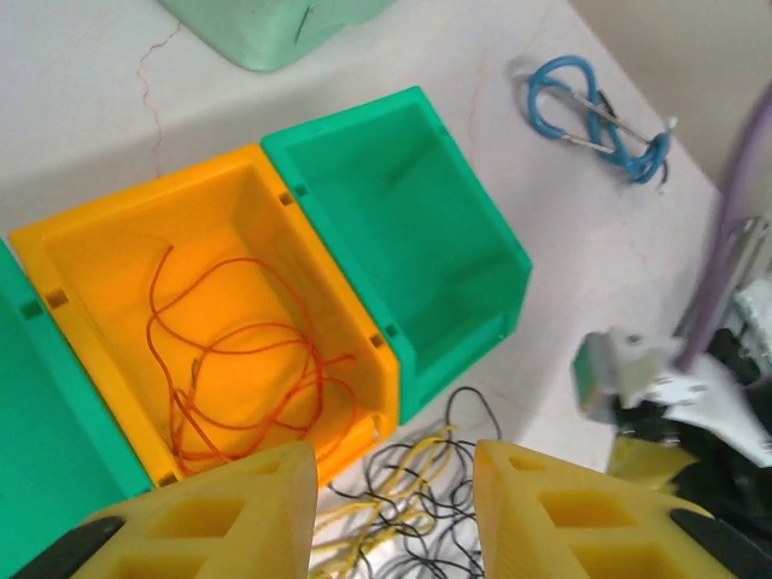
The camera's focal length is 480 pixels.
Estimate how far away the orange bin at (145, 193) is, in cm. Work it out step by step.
Actual span ~ 12.0 cm
Edge pixels: (103, 398), (332, 258)
Apparent span = sqrt((332 - 103)**2 + (398 - 258)**2) = 268 px
Depth = focal length * actual span / apparent span = 480 * 12.0 / 268 = 21.5 cm
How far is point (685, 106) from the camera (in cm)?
59.8
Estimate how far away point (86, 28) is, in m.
0.30
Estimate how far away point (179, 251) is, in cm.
28.9
